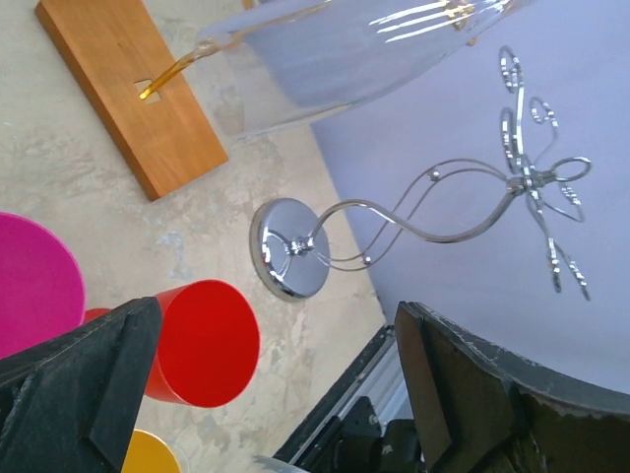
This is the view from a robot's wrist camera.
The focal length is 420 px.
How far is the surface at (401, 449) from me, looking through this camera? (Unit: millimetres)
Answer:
471 millimetres.
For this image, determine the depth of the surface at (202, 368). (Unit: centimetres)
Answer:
30.7 centimetres.
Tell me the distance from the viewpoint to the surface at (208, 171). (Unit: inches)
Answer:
20.6 inches.
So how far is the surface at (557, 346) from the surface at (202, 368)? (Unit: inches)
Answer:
23.4 inches.
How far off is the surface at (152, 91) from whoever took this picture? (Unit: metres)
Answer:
0.455 metres.
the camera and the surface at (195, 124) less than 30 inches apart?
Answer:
Yes.
